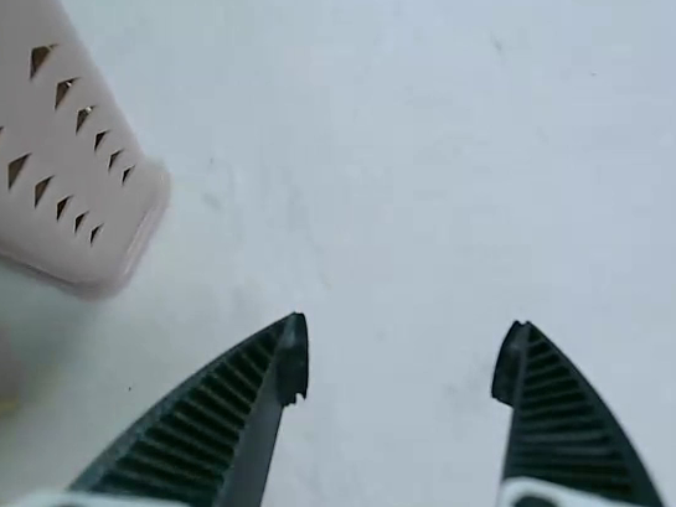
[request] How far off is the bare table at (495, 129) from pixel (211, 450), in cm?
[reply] 25.4
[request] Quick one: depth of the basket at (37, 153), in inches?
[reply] 6.5
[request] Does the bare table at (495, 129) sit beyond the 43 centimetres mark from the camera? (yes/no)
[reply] no
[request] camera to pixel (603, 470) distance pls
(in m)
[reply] 0.083
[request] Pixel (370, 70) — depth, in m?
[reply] 0.305
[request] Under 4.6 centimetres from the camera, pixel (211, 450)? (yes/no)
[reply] no
